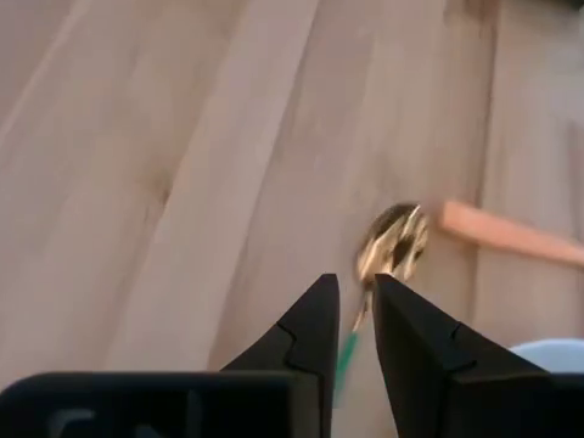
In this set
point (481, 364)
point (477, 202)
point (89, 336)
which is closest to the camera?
point (481, 364)

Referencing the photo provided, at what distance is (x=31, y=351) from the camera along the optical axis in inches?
7.44

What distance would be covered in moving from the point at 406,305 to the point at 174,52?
22.5 centimetres

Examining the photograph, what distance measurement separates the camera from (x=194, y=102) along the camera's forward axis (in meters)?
0.238

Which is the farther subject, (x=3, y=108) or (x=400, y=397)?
(x=3, y=108)

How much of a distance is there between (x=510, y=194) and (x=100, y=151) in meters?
0.251

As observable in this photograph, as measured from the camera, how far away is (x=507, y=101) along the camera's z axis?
272 millimetres

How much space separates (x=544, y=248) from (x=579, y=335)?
2.21 inches

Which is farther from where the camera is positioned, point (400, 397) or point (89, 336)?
point (89, 336)

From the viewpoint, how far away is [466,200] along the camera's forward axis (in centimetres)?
24.3

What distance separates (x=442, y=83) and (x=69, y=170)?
239 millimetres

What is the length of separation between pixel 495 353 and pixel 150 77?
23.8 centimetres

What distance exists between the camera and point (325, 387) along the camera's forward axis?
2.47 inches

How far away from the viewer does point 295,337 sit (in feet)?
0.224

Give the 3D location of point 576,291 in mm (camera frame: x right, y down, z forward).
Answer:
(181, 46, 235)

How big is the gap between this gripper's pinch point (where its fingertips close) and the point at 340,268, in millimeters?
112

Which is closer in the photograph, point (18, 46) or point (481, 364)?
point (481, 364)

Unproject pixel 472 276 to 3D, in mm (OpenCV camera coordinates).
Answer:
(109, 35, 229)

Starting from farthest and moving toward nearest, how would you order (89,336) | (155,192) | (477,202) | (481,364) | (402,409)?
(477,202) > (155,192) > (89,336) > (402,409) > (481,364)

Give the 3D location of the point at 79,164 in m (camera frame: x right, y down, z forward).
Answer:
(-0.112, -0.029, 0.218)

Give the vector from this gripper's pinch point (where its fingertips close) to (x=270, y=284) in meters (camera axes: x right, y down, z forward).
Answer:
(-0.030, 0.016, 0.104)

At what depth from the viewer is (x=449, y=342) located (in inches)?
2.57

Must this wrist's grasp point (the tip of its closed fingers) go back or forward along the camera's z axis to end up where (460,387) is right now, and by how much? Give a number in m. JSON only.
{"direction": "back", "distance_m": 0.054}

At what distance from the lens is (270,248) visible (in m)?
0.218

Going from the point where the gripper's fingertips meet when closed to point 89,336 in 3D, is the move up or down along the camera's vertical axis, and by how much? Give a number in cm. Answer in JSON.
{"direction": "down", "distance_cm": 3.7}

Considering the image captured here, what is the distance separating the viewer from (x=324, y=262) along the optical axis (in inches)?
8.64

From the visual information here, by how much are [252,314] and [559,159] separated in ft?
0.773
